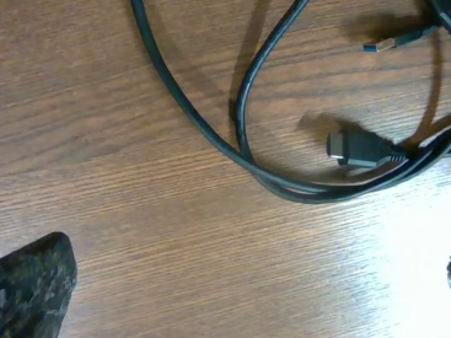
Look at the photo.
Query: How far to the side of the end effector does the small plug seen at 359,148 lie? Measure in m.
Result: Right: 0.048 meters
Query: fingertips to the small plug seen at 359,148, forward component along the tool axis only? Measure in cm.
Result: 12.2 centimeters
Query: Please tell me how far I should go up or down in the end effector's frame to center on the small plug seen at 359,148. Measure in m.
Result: Down: 0.041 meters
